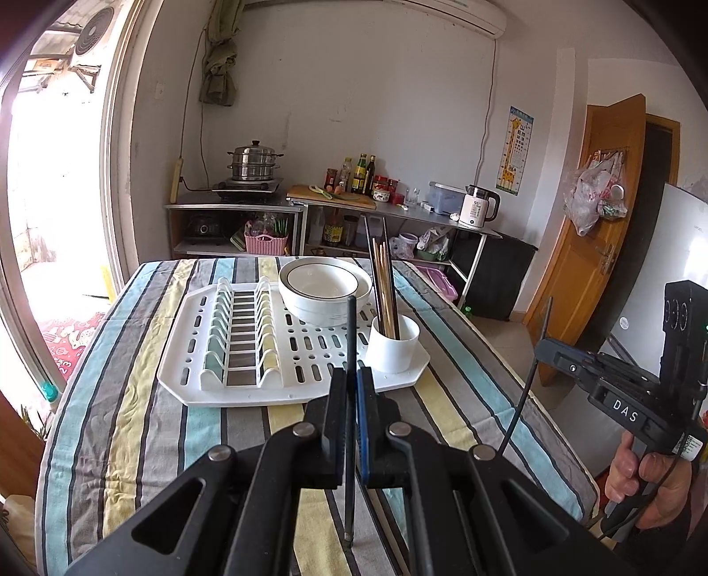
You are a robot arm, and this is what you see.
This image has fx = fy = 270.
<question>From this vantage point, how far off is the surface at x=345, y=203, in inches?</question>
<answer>48.9</answer>
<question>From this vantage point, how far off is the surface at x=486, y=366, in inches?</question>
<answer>17.1</answer>
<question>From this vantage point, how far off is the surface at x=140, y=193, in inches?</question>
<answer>33.6</answer>
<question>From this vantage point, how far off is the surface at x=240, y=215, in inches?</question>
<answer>54.4</answer>
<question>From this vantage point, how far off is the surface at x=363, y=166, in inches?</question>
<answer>59.1</answer>
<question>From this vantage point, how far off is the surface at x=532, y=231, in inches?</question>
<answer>69.3</answer>
